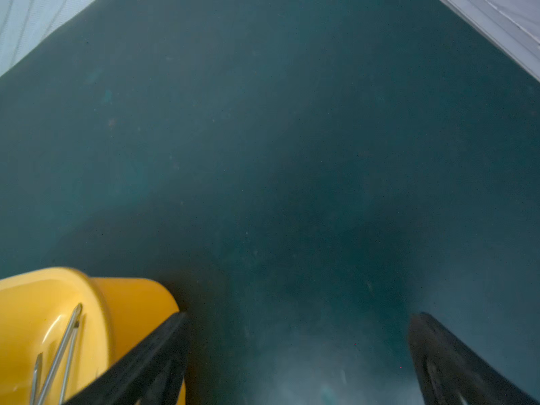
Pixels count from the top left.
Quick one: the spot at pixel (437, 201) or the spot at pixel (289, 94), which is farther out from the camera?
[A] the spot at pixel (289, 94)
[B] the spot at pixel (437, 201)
[A] the spot at pixel (289, 94)
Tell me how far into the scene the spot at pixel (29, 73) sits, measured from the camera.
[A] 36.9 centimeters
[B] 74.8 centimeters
[A] 36.9 centimeters
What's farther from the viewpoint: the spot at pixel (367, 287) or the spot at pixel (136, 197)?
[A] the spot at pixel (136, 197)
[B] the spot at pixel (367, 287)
[A] the spot at pixel (136, 197)
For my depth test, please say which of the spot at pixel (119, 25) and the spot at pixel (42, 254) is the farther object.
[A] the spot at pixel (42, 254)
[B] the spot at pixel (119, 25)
[B] the spot at pixel (119, 25)
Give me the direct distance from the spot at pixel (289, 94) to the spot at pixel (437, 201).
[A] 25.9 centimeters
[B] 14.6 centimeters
[B] 14.6 centimeters
